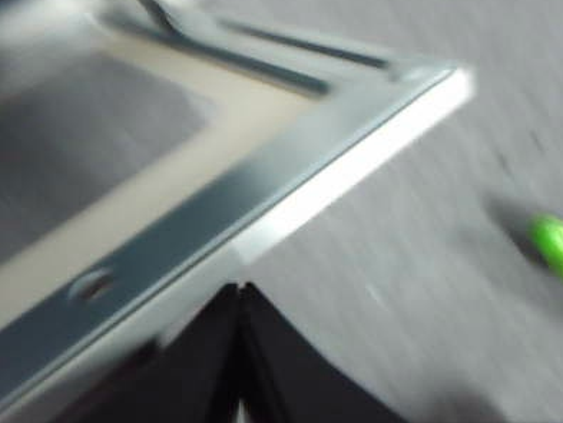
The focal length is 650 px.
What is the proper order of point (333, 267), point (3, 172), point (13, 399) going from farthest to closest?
point (333, 267), point (3, 172), point (13, 399)

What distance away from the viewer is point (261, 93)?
0.607 feet

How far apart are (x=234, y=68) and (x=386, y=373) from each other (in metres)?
0.165

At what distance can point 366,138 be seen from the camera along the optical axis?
0.444ft

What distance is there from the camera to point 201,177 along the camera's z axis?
6.01 inches

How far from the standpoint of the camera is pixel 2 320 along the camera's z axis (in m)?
0.126

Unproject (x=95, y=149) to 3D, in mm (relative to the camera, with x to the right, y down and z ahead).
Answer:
(-82, -27, 281)

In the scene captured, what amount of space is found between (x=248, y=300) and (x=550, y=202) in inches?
10.67

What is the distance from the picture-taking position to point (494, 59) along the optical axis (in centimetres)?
35.5

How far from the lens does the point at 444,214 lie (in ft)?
1.078

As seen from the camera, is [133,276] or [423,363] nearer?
[133,276]

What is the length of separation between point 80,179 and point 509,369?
0.716ft

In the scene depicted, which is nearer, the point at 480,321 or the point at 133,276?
the point at 133,276

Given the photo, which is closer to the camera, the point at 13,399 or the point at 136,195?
the point at 13,399

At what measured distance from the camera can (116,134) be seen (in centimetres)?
28.5

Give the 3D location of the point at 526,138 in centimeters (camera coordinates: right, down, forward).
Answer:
(12.9, -3.9, 35.2)

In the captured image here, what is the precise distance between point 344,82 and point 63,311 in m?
0.085

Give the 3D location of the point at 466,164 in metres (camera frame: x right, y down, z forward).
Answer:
(0.094, -0.024, 0.338)

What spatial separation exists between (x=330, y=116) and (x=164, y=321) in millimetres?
58

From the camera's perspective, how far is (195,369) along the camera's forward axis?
95 millimetres

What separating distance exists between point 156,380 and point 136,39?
8.62 inches

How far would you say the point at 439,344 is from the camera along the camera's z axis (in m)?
0.314

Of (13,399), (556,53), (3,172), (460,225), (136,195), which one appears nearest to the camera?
(13,399)
